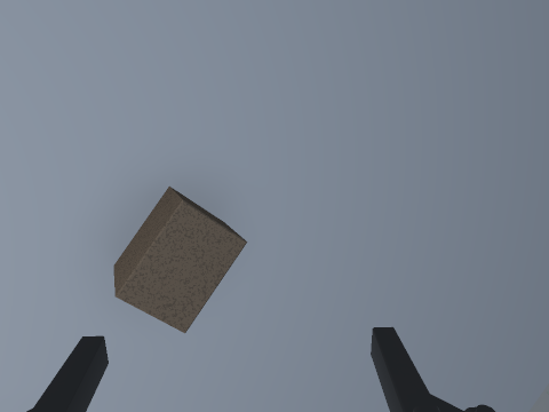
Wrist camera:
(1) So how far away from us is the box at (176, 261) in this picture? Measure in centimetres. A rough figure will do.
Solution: I'd estimate 26 cm.
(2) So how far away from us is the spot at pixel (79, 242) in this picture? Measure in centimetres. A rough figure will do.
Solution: I'd estimate 30 cm.
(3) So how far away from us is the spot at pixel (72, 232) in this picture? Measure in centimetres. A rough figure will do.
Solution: I'd estimate 30 cm.
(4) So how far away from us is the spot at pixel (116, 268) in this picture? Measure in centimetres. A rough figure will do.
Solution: I'd estimate 30 cm.
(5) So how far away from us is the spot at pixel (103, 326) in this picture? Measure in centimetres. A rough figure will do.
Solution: I'd estimate 31 cm.
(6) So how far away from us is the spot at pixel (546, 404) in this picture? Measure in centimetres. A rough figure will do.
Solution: I'd estimate 153 cm.
